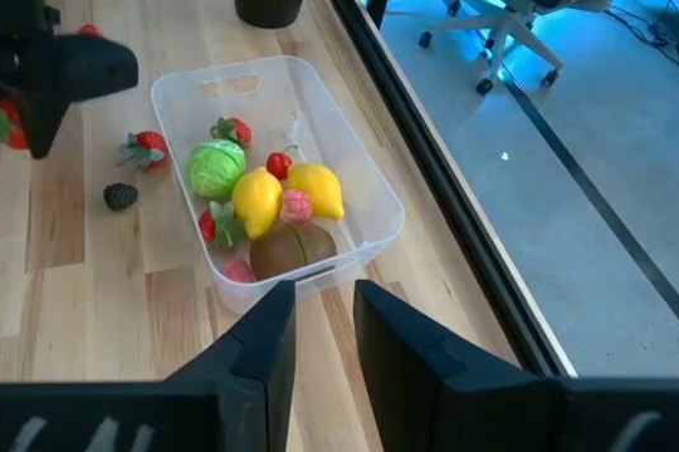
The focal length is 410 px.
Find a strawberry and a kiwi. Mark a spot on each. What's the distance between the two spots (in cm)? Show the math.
Strawberry: pixel (231, 129), depth ~ 36.2 cm
Kiwi: pixel (293, 245), depth ~ 30.3 cm
Difference in the image plane ~ 11.4 cm
Depth difference = 36.2 - 30.3 = 5.9 cm
Distance = sqrt(difference in the image plane**2 + depth difference**2) = sqrt(11.4**2 + 5.9**2) = 12.8 cm
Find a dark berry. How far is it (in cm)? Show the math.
Pixel: (121, 193)
Edge pixels: (104, 201), (135, 191)
Span in the image = sqrt((135 - 104)**2 + (201 - 191)**2) = 33 px
Real span ~ 2.6 cm
Depth = focal length * real span / span in the image = 410 * 2.6 / 33 = 32.3 cm
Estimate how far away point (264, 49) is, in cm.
48.1
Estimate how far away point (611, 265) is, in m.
1.43
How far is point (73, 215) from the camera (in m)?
0.34
